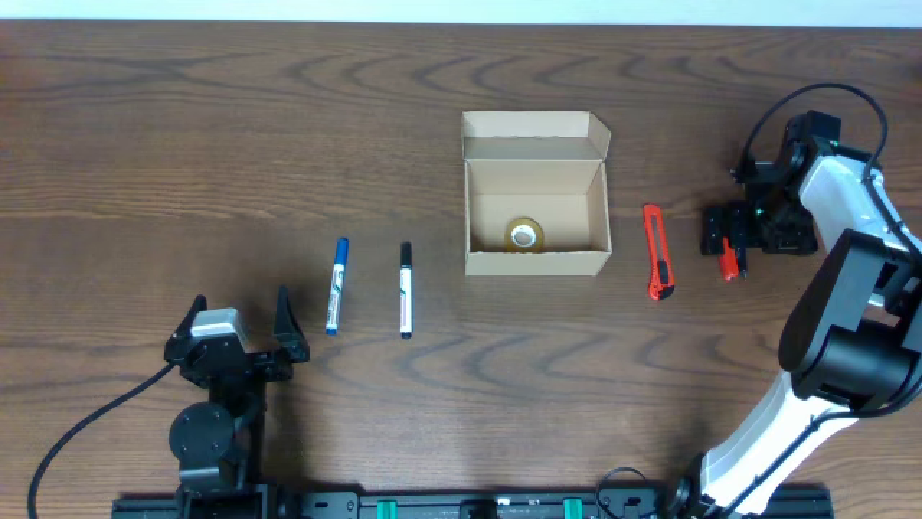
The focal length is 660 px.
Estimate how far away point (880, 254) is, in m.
0.503
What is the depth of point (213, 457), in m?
0.571
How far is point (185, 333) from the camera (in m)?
0.698
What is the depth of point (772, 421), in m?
0.587
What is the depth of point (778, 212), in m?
0.774
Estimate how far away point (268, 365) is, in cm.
68.9
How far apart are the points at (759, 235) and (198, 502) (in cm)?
71.9
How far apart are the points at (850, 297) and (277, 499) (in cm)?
57.5
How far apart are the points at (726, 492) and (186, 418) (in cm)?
52.5
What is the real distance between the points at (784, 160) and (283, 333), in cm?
56.8
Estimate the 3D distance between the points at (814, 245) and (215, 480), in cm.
76.8
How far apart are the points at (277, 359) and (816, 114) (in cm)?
66.7
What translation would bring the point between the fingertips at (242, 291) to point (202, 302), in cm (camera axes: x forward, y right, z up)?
-0.5, -4.4, -1.1
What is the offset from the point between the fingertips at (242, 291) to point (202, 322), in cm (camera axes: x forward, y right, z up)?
-0.6, -4.4, -3.4
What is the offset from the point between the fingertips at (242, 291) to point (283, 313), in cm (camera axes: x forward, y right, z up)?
-4.1, 5.7, -2.1
